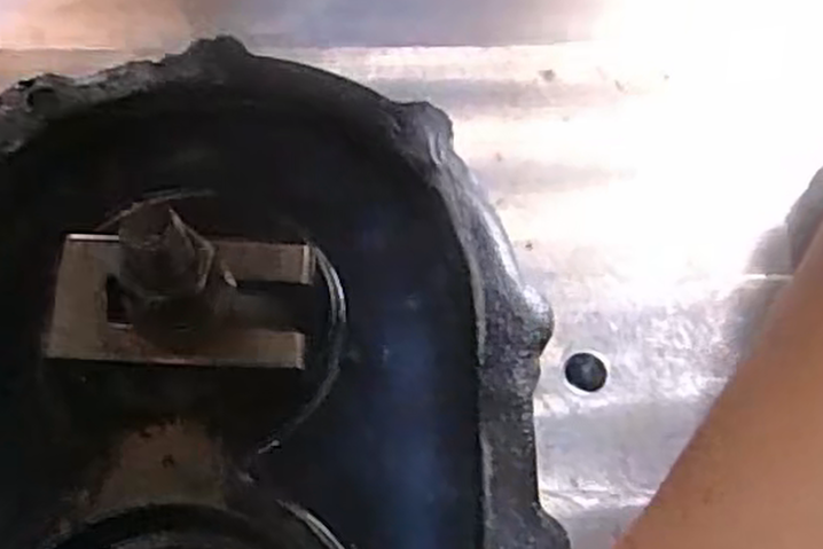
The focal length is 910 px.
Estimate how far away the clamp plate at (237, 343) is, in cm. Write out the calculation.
Edge pixels: (48, 323), (304, 335)
Physical size: about 7.4 cm
Size in the image = sqrt((304 - 48)^2 + (335 - 323)^2) = 256 px
Distance from the camera = focal length * physical size / size in the image = 910 * 7.4 / 256 = 26.3 cm
